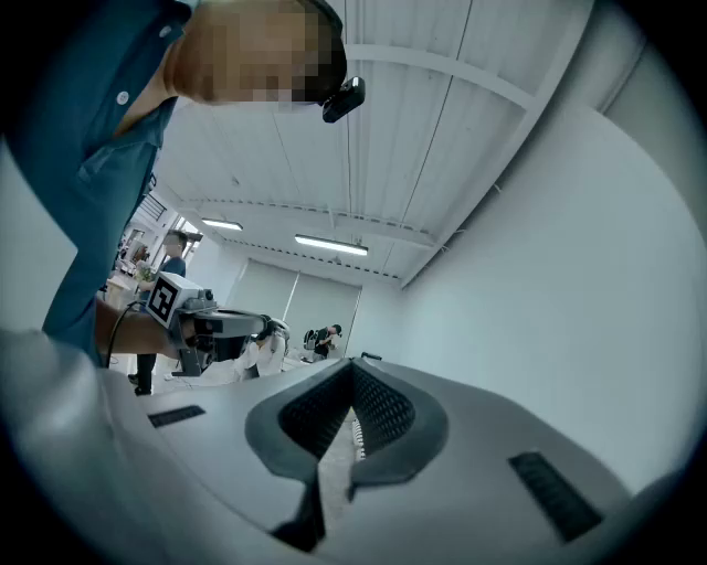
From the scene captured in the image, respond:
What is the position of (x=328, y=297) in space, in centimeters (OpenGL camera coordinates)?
(-68.7, -52.9, -401.6)

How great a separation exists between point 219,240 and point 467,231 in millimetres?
5347

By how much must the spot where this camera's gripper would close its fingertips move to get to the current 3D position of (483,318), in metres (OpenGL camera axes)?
(0.984, -0.276, -0.971)

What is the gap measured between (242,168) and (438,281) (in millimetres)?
3102

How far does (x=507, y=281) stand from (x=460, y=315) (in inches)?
25.39

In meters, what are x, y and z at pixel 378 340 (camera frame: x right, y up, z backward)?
(0.490, -1.455, -3.570)

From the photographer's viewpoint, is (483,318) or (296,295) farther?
(296,295)

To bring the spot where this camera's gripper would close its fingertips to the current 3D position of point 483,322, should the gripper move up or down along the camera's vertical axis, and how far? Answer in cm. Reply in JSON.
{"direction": "down", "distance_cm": 30.8}

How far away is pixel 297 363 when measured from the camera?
130.23 inches

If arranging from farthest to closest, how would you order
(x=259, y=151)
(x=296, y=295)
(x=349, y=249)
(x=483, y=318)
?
1. (x=296, y=295)
2. (x=349, y=249)
3. (x=259, y=151)
4. (x=483, y=318)

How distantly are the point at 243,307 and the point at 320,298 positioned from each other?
207.6 centimetres

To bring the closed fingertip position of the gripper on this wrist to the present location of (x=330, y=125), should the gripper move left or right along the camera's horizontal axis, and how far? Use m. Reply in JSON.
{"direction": "left", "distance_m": 0.217}

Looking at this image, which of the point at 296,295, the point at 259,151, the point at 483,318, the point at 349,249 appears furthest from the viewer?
the point at 296,295

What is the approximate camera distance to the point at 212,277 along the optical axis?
366.1cm

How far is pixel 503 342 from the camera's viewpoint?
0.808m

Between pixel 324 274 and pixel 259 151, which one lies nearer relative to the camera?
pixel 259 151

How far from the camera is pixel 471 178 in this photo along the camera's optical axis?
122.0 centimetres

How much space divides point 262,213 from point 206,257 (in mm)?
2702

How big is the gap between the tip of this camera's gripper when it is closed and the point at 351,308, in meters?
3.888

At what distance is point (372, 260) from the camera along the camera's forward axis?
3.438 metres

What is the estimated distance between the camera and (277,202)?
2.356 m

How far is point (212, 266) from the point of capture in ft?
12.132

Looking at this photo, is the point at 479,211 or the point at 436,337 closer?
the point at 479,211

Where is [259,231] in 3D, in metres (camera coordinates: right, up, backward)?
(-2.064, 0.949, -3.155)

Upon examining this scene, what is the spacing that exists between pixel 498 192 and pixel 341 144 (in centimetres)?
144.9

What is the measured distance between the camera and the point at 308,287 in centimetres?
408.3

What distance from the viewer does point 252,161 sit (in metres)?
1.622
